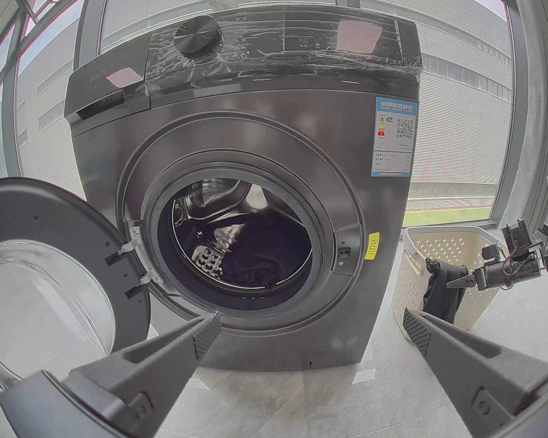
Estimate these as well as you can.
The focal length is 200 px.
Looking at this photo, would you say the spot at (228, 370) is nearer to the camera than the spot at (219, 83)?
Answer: no
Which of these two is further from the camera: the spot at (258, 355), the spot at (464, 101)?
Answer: spot at (464, 101)
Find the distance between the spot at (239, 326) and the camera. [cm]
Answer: 42.6
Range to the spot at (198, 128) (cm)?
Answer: 24.9
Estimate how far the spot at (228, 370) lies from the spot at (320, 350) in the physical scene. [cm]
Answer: 31.7
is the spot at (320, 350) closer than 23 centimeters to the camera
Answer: no
